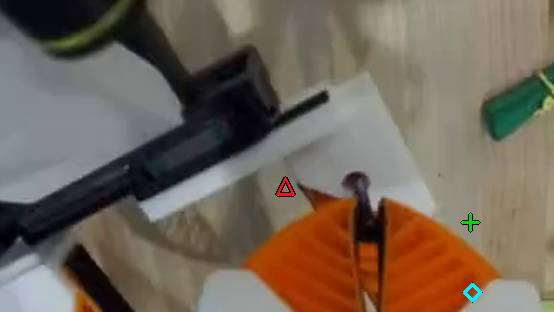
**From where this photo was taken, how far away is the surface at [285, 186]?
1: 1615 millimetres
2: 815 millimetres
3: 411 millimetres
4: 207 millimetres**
3

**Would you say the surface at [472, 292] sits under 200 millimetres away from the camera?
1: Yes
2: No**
1

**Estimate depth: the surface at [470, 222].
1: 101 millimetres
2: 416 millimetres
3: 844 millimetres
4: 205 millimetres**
2

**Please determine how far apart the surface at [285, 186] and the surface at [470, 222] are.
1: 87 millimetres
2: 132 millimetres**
2

